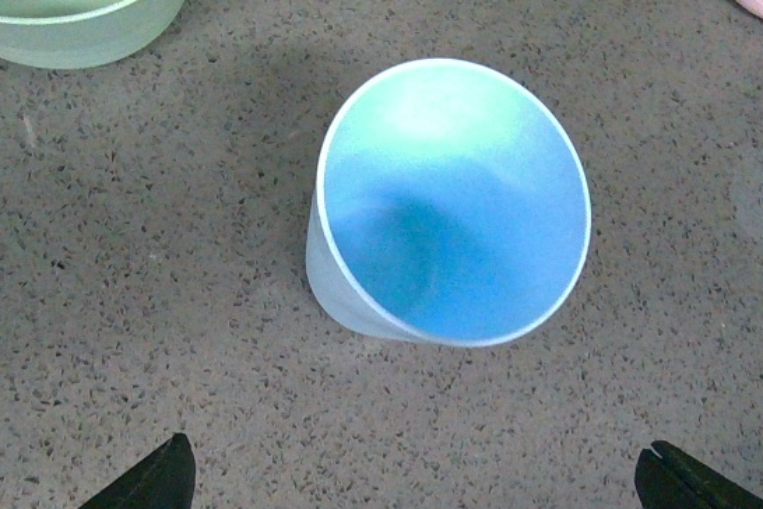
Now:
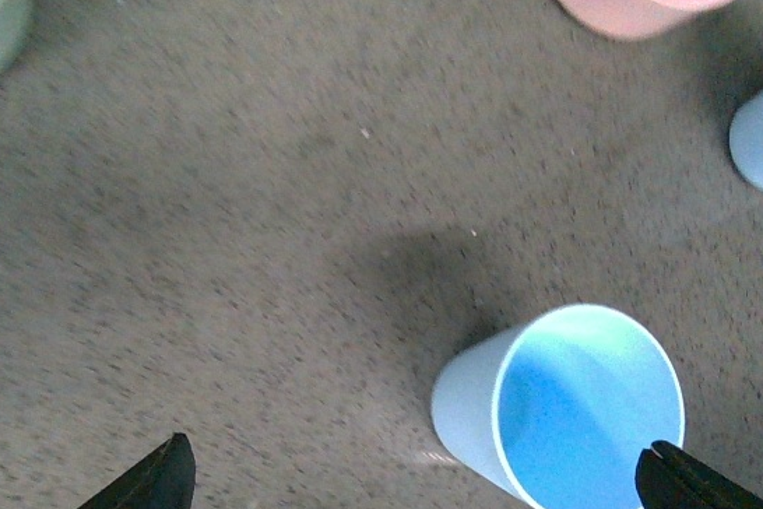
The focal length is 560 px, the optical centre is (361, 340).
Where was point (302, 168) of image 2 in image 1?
hidden
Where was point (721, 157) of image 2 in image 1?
out of view
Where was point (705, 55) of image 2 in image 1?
out of view
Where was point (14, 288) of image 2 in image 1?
[175, 277]
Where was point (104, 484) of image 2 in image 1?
[272, 496]
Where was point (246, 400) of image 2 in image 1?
[417, 405]
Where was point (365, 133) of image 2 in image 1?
hidden
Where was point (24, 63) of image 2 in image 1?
[182, 30]
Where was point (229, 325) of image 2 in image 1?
hidden
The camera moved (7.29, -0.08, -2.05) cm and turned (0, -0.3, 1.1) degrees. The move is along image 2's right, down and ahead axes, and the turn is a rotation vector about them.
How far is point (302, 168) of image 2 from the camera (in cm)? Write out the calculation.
Same point in image 1: hidden, so can't triangulate
Estimated depth ≈ 26.0 cm
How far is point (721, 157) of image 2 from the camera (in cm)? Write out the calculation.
Same point in image 1: out of view, so can't triangulate
Estimated depth ≈ 32.0 cm
